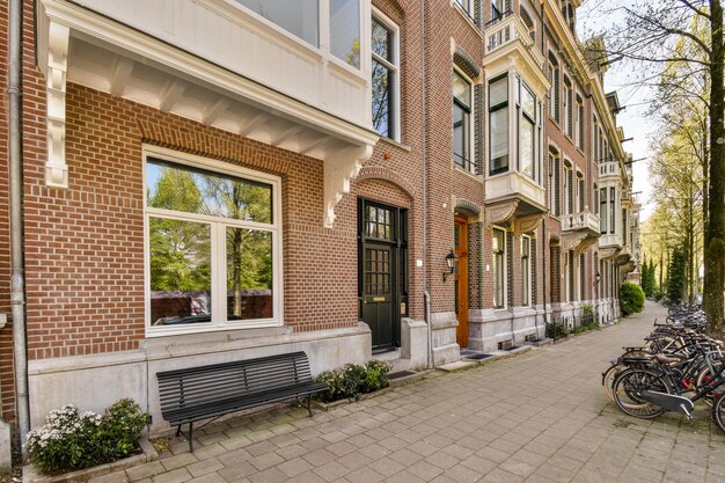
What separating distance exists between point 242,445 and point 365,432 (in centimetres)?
147

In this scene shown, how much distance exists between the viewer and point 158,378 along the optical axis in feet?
14.1

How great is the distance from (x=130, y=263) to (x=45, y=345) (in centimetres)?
111

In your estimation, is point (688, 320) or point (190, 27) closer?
point (190, 27)

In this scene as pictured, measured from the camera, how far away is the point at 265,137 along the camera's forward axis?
5645mm

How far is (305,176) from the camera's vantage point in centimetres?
625

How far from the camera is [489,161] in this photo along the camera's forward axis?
10.8m

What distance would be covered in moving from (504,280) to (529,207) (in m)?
2.29

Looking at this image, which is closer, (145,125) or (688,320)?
(145,125)

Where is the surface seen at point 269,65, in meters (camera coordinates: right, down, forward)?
(-1.17, -2.21, 4.76)

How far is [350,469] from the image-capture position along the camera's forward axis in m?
3.84

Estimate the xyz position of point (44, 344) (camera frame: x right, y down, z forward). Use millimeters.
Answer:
(-3197, 1037, 3820)

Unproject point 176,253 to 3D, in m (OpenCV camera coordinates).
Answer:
(-2.45, 0.15, 5.02)

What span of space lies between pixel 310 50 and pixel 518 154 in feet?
23.8

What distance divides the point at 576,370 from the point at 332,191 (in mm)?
6803

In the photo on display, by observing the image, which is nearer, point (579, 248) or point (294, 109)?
point (294, 109)

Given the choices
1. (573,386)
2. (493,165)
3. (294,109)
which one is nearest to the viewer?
(294,109)

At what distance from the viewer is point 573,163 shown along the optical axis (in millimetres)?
17531

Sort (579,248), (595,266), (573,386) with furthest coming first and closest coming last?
(595,266), (579,248), (573,386)

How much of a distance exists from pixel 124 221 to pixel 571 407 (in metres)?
6.82

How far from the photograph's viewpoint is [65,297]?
13.0ft

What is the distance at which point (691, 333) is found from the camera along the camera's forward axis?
7.85 meters

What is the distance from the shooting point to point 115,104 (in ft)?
14.3
